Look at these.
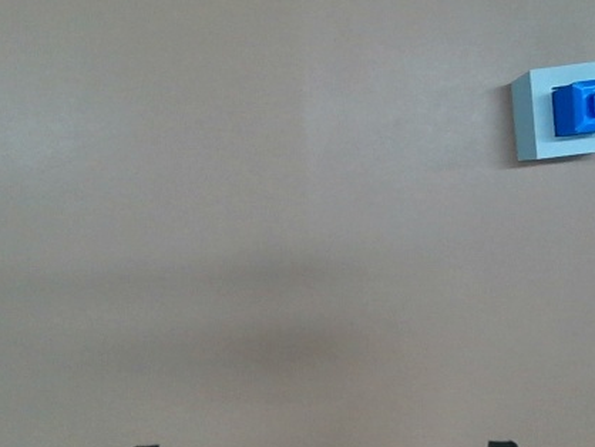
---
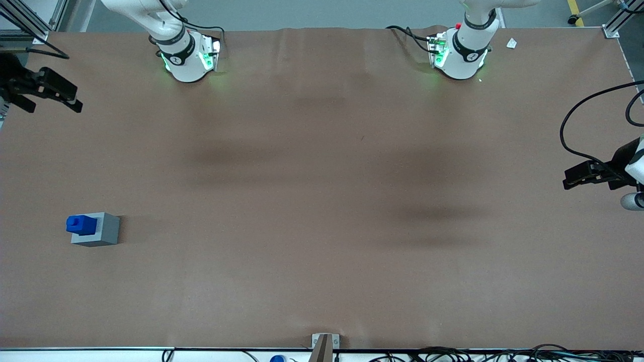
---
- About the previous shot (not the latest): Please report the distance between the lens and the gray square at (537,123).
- Its depth is about 54.3 cm.
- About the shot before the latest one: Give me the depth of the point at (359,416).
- Around 66.7 cm.
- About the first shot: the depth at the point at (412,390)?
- Around 65.6 cm.
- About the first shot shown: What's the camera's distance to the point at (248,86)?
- Depth: 65.8 cm.
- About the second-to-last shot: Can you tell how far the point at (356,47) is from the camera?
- 63.8 cm from the camera.
